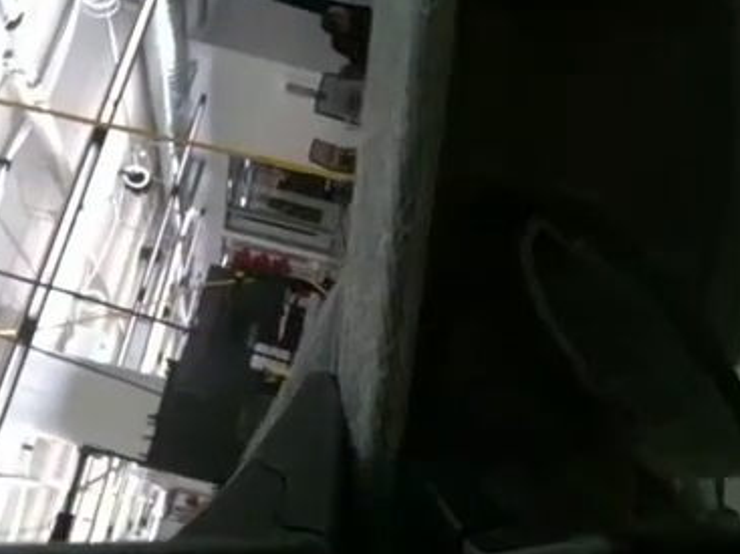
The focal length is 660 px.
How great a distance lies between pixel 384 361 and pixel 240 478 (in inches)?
1.00

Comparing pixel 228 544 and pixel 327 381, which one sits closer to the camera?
pixel 228 544

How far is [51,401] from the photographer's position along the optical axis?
3.554 meters

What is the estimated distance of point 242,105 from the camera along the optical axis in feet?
16.129

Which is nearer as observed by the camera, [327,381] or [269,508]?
[269,508]

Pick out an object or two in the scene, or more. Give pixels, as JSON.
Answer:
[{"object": "held hat", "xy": [541, 216]}]

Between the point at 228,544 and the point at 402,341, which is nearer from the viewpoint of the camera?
the point at 228,544

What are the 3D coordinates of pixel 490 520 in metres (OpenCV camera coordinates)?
(0.011, 0.023, 0.062)

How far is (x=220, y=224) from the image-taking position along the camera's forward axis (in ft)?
14.834

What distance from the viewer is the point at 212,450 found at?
10.524 feet

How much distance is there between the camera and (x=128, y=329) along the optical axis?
12.678 feet

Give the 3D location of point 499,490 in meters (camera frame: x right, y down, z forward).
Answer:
(0.013, 0.022, 0.069)

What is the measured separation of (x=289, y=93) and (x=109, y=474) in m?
2.984

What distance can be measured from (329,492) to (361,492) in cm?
1.8

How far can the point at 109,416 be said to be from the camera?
11.771ft

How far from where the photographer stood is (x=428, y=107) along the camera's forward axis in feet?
0.271

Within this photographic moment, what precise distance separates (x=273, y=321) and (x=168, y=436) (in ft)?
2.613

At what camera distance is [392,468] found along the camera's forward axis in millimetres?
79
